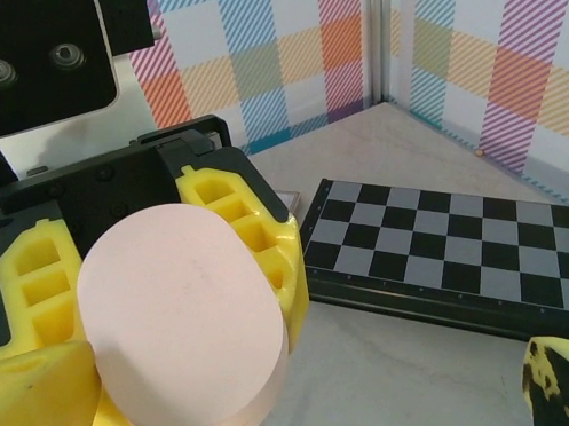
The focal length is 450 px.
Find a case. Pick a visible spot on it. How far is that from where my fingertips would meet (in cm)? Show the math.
Where the fingertips would meet: pixel (311, 363), depth ≈ 9.3 cm
Case: pixel (180, 324), depth ≈ 9.5 cm
Forward = object depth - fingertip depth = 9.5 - 9.3 = 0.2 cm
Right of the fingertips ≈ -2.8 cm
Down from the fingertips ≈ -0.8 cm
Distance = sqrt(forward^2 + right^2 + down^2) = sqrt(0.2^2 + (-2.8)^2 + (-0.8)^2) = 2.9 cm
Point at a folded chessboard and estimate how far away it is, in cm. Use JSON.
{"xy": [469, 250], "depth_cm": 51.4}
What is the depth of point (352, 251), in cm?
53.4
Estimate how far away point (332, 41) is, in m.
0.82
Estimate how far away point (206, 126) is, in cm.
18.0
